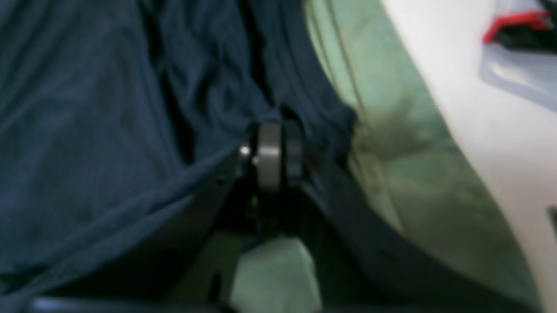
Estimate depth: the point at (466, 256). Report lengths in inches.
It's 5.6in away.

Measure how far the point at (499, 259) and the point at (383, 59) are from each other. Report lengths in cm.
About 13.2cm, straight-line.

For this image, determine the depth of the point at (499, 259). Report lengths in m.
Close to 0.138m.

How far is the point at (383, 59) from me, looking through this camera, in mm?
186mm from the camera.

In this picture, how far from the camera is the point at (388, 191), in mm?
It's 158mm away.

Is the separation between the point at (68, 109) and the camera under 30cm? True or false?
true

